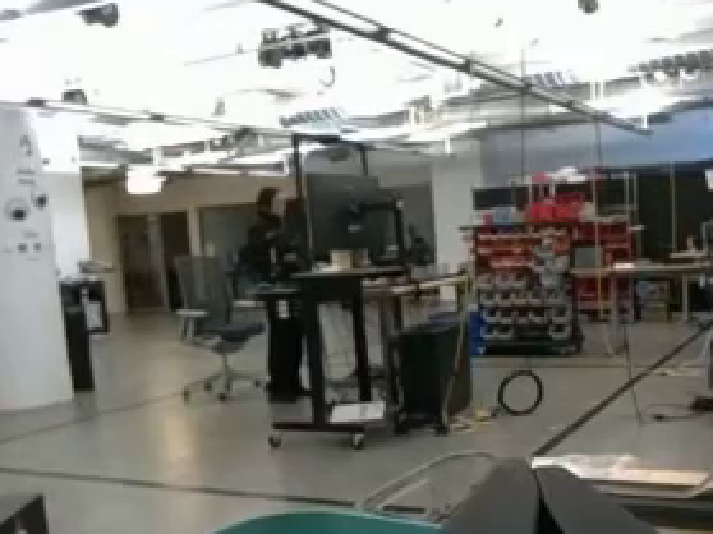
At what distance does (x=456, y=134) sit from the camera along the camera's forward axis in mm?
5161

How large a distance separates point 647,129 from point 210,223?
2.776 meters

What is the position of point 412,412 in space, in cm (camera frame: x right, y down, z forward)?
(26.4, 67.4, 378.2)

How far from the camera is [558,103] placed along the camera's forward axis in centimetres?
501.9

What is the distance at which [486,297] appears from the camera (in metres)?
4.838

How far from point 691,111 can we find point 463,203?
4.891 feet

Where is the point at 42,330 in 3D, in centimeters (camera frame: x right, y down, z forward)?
(-171.8, 36.6, 478.6)

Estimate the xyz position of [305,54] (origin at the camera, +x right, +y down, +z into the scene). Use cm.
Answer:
(-28.8, -127.0, 523.3)

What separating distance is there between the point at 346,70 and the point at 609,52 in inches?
62.77

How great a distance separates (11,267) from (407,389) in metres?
2.365

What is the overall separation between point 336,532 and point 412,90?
4.954m

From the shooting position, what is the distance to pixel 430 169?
16.988ft

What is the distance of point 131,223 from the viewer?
18.220 ft

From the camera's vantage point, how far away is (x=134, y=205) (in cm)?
554.4

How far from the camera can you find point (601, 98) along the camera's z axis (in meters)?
5.031

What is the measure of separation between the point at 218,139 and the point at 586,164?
228.2cm

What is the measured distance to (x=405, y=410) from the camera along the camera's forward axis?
377.6 centimetres

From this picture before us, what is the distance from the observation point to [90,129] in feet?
17.605
